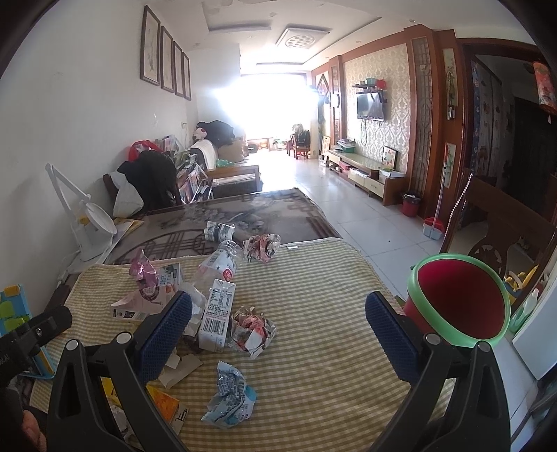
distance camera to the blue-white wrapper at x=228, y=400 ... 7.0 in
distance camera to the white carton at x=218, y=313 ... 11.2 in
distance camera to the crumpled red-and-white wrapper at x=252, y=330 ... 9.8 in
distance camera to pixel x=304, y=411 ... 7.8 in
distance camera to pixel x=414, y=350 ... 2.4 in
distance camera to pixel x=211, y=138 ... 120.7 in
